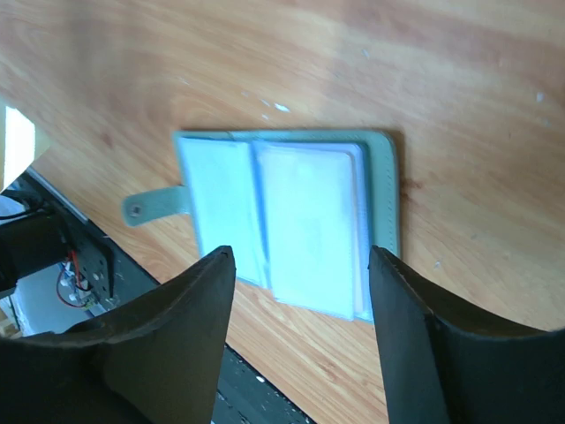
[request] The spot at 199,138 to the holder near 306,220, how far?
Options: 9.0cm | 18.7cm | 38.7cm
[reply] 9.0cm
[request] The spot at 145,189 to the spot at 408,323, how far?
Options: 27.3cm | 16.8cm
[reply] 27.3cm
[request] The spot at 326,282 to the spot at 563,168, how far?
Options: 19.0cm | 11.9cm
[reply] 11.9cm
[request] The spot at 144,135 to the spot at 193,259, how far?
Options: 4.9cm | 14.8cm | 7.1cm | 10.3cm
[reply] 10.3cm
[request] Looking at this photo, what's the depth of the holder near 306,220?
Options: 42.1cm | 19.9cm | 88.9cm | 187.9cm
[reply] 19.9cm
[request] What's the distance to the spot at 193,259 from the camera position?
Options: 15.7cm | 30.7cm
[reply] 30.7cm
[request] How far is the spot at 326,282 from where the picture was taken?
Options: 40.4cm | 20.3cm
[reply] 20.3cm
